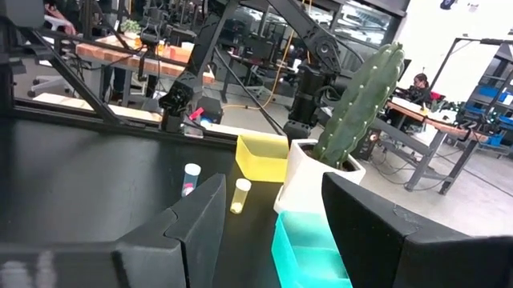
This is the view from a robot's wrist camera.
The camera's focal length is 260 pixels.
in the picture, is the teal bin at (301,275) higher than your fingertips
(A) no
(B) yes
A
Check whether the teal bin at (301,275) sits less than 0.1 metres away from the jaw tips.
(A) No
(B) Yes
A
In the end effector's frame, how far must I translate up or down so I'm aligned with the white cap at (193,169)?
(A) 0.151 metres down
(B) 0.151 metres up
A
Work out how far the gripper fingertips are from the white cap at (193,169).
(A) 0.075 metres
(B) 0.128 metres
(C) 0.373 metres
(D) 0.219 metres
C
